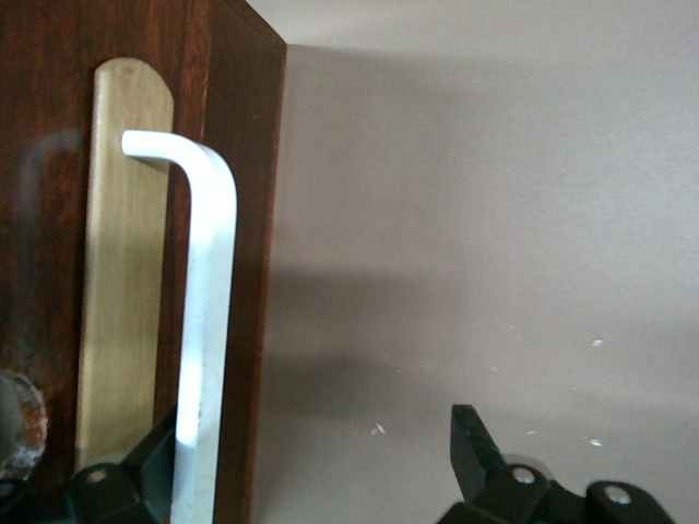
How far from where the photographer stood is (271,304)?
281 mm

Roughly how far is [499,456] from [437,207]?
0.15m

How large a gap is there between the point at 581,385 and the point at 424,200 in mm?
133

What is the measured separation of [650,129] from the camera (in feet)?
0.69

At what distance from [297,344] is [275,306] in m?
0.03

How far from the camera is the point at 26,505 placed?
0.10m

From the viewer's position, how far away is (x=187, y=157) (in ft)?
0.40

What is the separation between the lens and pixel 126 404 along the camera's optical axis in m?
0.14

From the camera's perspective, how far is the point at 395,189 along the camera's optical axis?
0.827ft

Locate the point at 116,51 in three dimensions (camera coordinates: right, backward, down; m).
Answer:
(-0.075, -0.133, -0.068)

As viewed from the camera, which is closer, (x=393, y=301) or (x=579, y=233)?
(x=579, y=233)

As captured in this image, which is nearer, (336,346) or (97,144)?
(97,144)

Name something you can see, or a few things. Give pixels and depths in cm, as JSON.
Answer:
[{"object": "white handle", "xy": [206, 316], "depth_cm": 11.8}]

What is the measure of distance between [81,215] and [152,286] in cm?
3.4

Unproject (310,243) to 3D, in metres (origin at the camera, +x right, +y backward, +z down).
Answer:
(-0.027, -0.270, -0.014)

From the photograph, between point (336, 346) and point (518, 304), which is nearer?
point (518, 304)

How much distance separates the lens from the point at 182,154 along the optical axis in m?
0.12

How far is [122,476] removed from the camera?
0.341 ft
